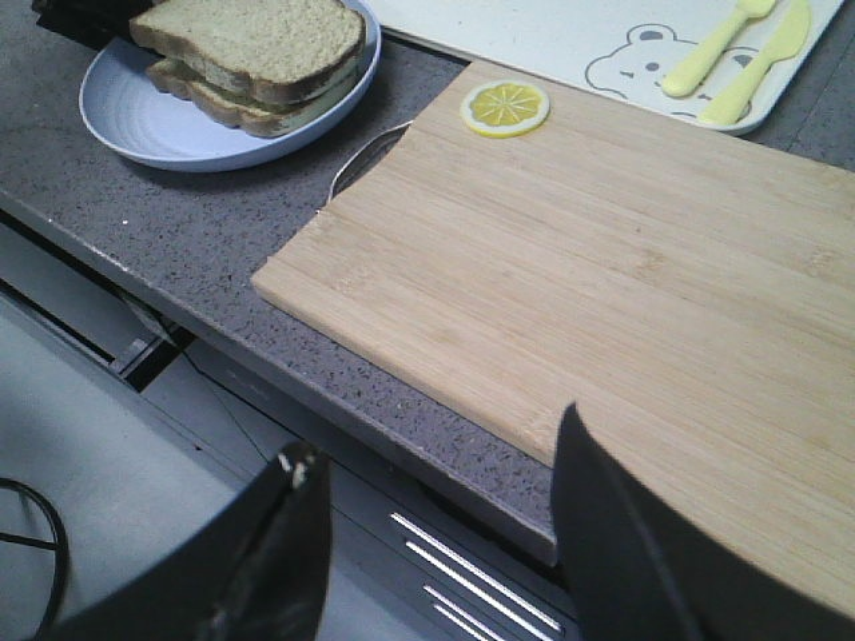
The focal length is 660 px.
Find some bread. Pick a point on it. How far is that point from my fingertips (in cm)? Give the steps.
Where the fingertips would meet: at (440, 485), depth: about 11.7 cm
Bread: at (274, 52), depth: about 44.8 cm
Forward = object depth - fingertip depth = 44.8 - 11.7 = 33.1 cm
Right of the fingertips: about -10.4 cm
Down from the fingertips: about -20.3 cm
Total distance = sqrt(forward^2 + right^2 + down^2) = sqrt(33.1^2 + (-10.4)^2 + (-20.3)^2) = 40.2 cm
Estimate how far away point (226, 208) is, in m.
0.437
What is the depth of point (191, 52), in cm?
45.3
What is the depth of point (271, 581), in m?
0.076
